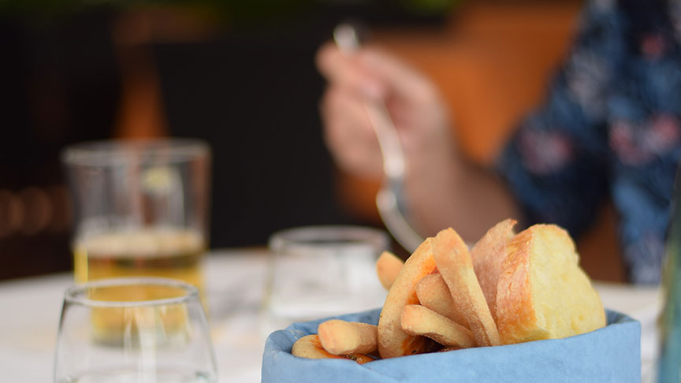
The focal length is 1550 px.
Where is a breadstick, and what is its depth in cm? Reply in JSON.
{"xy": [464, 286], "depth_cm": 62.1}
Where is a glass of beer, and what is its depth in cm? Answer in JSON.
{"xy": [139, 208], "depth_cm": 101.3}
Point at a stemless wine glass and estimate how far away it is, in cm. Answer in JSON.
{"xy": [135, 369], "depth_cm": 72.8}
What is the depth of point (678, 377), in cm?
54.1
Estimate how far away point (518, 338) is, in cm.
64.0
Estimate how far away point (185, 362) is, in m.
0.732
